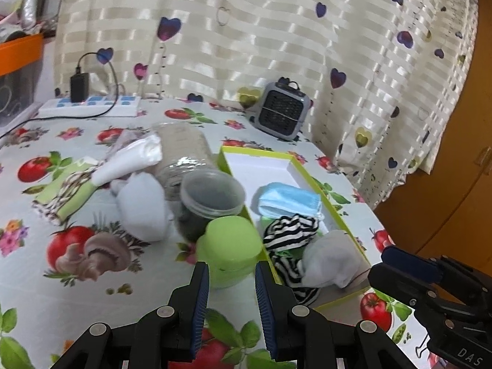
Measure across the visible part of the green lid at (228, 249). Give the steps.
True span ≈ 6.3 cm
Opposite edges: (214, 220), (244, 279)
Span in pixels = √((244 - 214)² + (279 - 220)²) = 66 px
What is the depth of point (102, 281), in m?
0.19
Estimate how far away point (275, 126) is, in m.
0.54
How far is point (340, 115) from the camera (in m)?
0.60
